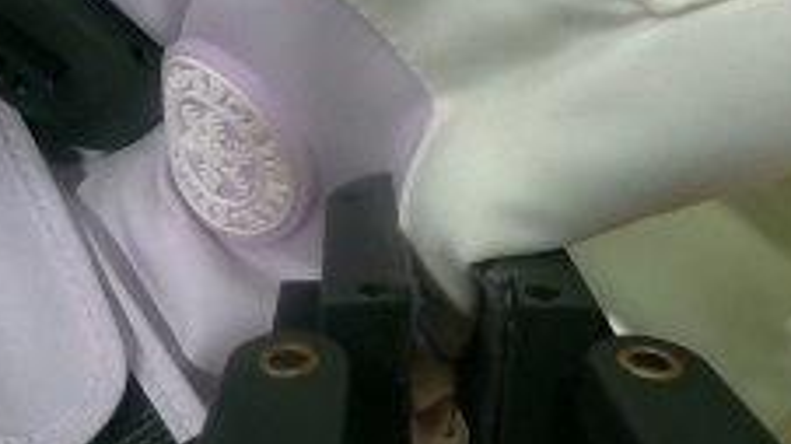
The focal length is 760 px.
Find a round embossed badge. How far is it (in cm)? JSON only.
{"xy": [239, 173], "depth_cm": 9.6}
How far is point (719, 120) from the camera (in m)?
0.075
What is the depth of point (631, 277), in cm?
24.0
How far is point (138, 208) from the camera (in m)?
0.108
